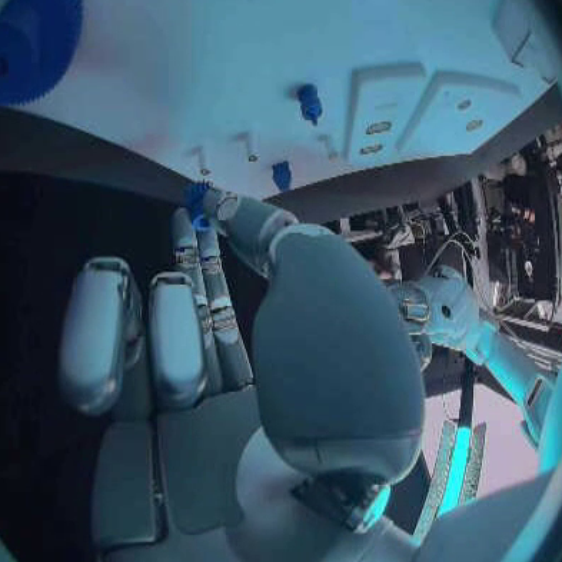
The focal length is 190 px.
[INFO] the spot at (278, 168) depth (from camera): 19.5 cm
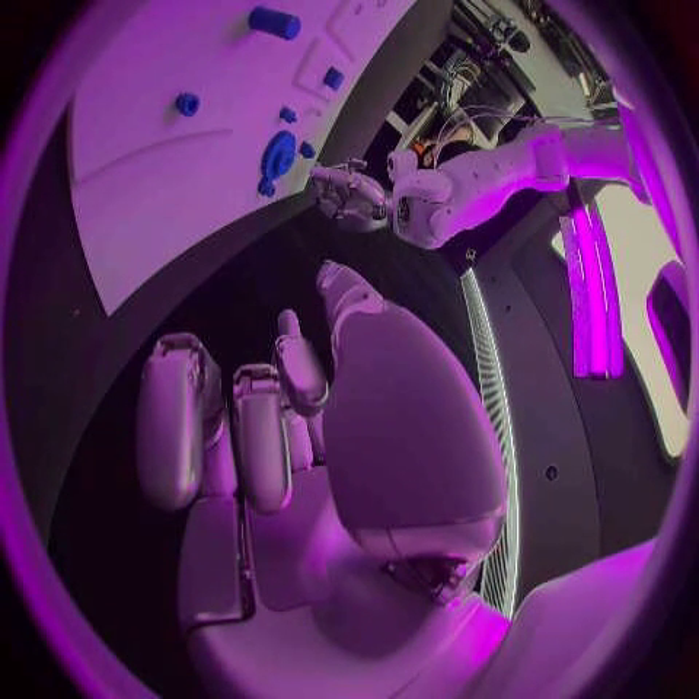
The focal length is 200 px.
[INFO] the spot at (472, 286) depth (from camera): 238.9 cm
